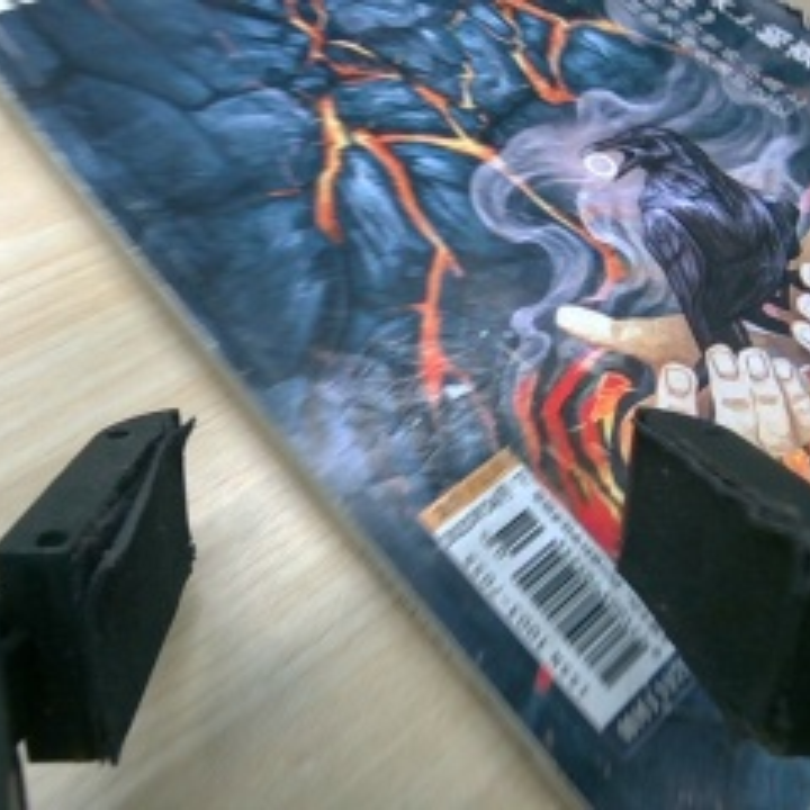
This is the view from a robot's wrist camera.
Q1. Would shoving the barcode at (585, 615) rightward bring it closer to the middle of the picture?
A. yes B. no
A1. B

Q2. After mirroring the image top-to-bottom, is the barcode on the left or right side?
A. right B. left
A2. A

